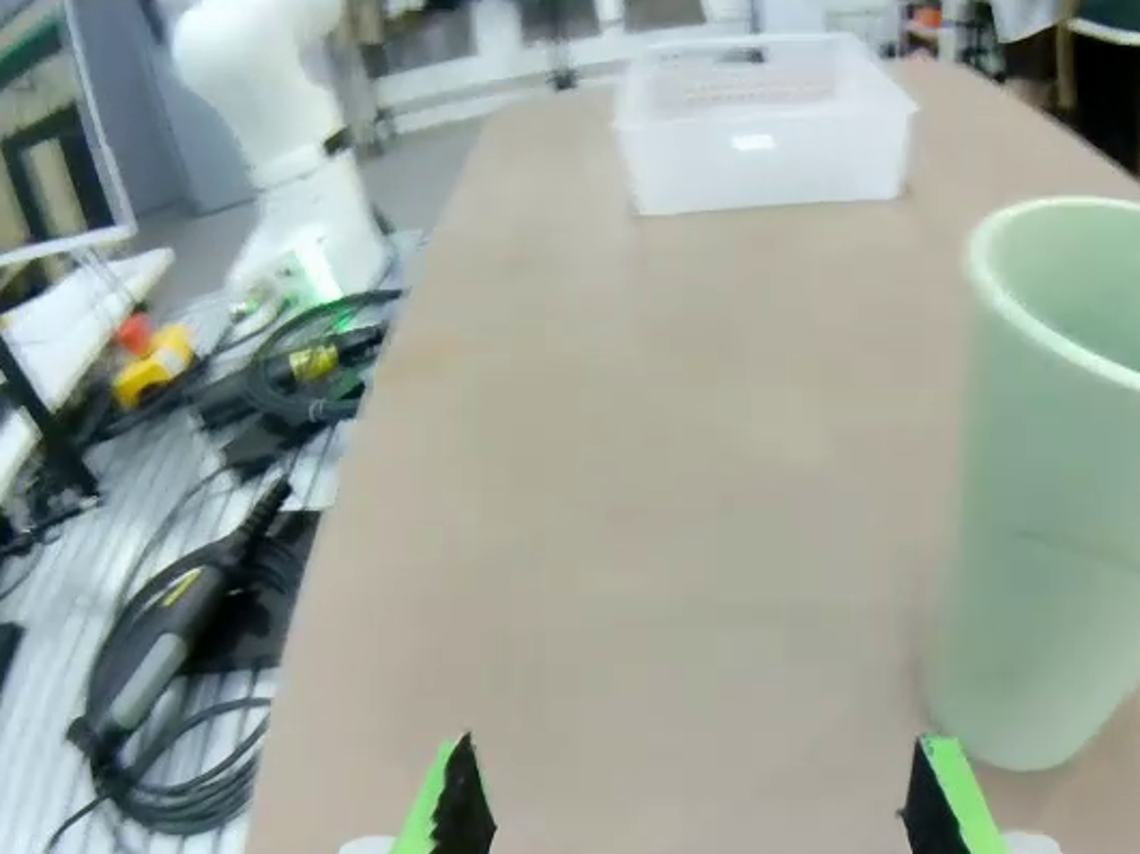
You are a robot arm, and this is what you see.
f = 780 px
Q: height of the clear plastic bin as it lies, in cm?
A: 7.6
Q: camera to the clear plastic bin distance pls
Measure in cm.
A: 47.3
